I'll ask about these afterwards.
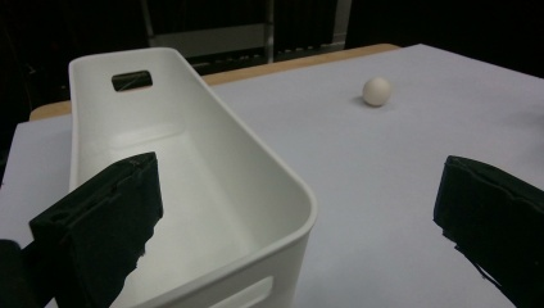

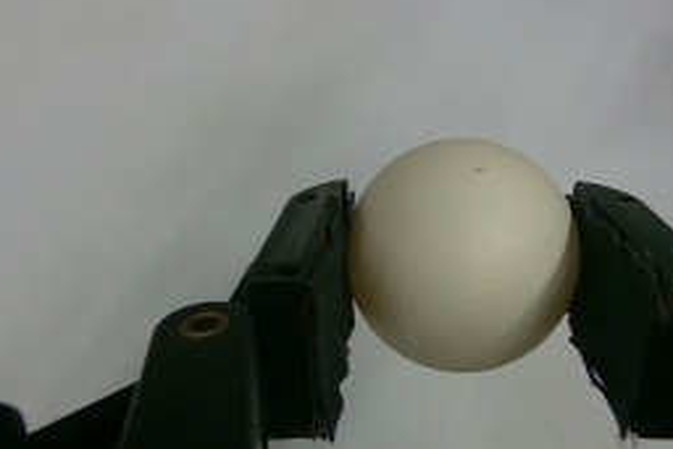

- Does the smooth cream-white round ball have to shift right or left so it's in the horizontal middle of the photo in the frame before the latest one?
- left
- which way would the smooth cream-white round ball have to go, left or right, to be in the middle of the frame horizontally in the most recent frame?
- left
